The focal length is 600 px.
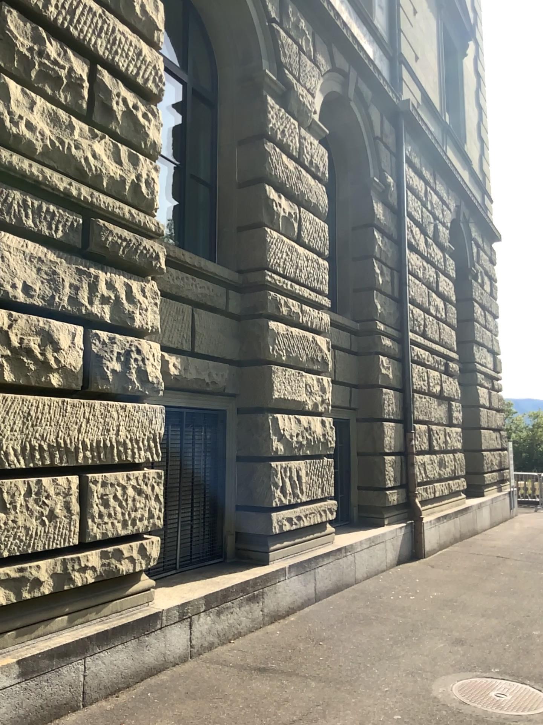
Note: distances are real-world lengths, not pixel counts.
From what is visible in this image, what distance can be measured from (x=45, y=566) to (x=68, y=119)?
3052mm

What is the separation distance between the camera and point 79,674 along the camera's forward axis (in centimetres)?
375

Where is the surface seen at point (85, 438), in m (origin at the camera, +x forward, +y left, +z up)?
(4.09, 1.27, -0.57)

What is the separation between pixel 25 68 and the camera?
13.2 ft

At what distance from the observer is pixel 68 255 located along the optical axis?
4172 millimetres

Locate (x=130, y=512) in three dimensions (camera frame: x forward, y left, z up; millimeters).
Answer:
(4434, 1037, -1166)

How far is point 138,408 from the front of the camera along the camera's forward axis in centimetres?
460

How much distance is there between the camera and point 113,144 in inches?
187

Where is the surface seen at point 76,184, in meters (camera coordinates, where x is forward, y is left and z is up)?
(4.32, 1.40, 1.23)

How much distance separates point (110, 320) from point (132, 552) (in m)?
1.72

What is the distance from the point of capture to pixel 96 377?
167 inches

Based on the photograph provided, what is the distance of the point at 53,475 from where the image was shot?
12.6ft

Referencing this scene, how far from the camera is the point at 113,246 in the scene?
4.57 m

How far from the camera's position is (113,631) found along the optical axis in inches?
157
